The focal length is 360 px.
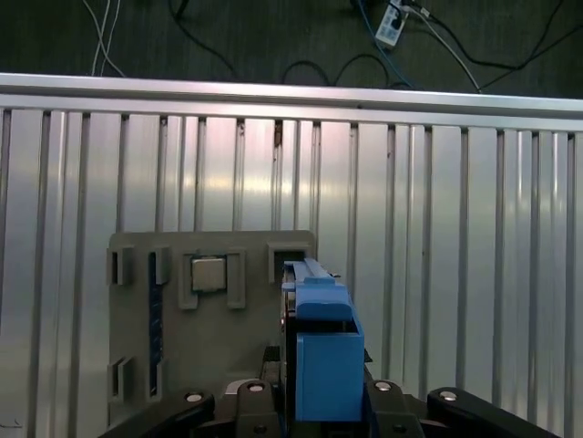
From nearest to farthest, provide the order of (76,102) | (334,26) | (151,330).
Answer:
(151,330), (76,102), (334,26)

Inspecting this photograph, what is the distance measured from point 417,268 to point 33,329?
1.317 feet

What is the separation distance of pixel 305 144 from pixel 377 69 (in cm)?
102.1

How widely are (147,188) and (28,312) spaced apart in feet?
0.57

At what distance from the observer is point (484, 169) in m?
0.39

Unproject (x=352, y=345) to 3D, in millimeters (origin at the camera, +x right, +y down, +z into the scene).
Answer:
(20, 38, 111)

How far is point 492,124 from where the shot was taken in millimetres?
387

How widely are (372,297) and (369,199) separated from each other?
4.06 inches

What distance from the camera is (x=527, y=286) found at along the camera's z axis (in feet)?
1.26

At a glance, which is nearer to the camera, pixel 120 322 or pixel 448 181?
pixel 120 322

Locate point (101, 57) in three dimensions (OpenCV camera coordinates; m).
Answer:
(-0.639, -0.565, 1.218)

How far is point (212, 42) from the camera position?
4.030 feet

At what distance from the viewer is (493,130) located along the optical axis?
0.39m

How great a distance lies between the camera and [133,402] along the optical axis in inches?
13.72

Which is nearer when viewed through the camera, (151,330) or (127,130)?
(151,330)

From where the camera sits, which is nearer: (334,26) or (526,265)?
(526,265)

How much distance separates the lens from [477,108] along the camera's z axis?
0.39 metres

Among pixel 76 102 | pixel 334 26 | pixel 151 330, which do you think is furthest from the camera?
pixel 334 26

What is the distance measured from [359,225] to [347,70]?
1.02m

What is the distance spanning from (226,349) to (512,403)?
30.8 cm

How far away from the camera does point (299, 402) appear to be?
0.11m

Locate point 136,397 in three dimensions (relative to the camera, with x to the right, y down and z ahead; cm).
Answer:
(-15.1, 17.1, 35.2)

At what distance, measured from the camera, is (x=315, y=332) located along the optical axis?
0.375 ft
